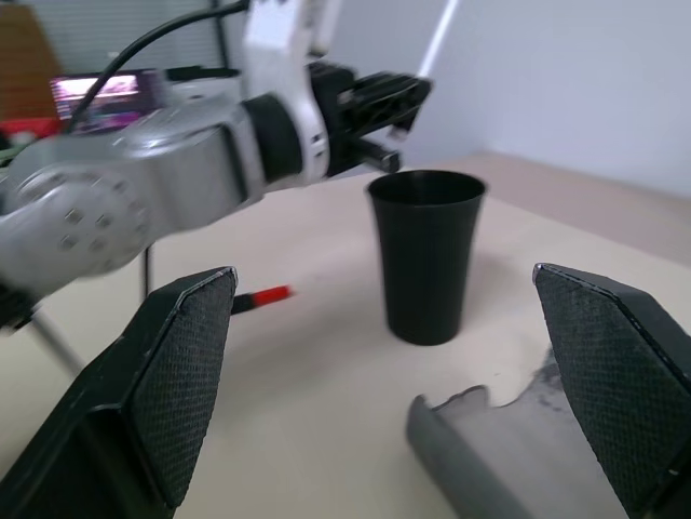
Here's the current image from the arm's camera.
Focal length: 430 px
<question>So how far away from us is point (645,331) in this picture?</question>
<answer>I'd estimate 0.07 m.</answer>
<question>Any idea how far point (645,331) is from point (248,147)?</question>
<answer>The distance is about 0.18 m.</answer>
<question>Not the pixel distance, the real one: how far is point (522,468) from point (400,291)?</question>
<answer>The distance is about 0.13 m.</answer>
<question>Is it the case that point (400,291) lies farther from the camera than point (257,64)? (yes/no)</question>
<answer>Yes.</answer>
